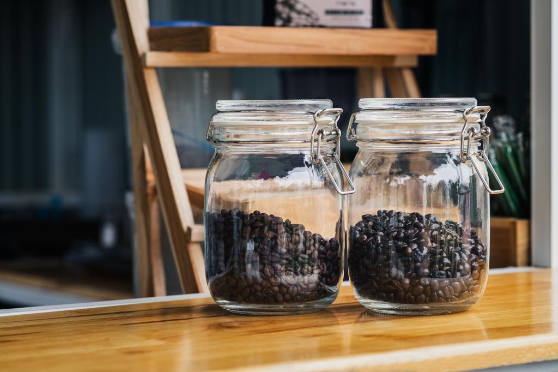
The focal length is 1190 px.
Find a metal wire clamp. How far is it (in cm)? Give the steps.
Pixel: (479, 153)
Endpoints: (469, 107), (491, 194)
Size in the image = √((491 - 469)² + (194 - 107)²) = 90 px
Real size ≈ 7.5 cm
Depth = focal length · real size / size in the image = 1190 · 7.5 / 90 = 99.2 cm
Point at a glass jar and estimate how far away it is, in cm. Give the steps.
Pixel: (419, 205)
Endpoints: (416, 312), (422, 98)
Size in the image = √((422 - 416)² + (312 - 98)²) = 214 px
Real size ≈ 17.8 cm
Depth = focal length · real size / size in the image = 1190 · 17.8 / 214 = 99.0 cm
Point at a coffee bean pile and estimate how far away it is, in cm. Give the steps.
Pixel: (416, 259)
Endpoints: (350, 251), (487, 267)
Size in the image = √((487 - 350)² + (267 - 251)²) = 138 px
Real size ≈ 11.3 cm
Depth = focal length · real size / size in the image = 1190 · 11.3 / 138 = 97.4 cm
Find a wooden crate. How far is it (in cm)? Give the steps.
Pixel: (509, 242)
Endpoints: (509, 217), (510, 265)
Size in the image = √((510 - 509)² + (265 - 217)²) = 48 px
Real size ≈ 5.4 cm
Depth = focal length · real size / size in the image = 1190 · 5.4 / 48 = 133.9 cm
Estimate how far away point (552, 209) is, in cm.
130.5
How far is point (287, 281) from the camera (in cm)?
96.9
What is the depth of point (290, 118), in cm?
98.0
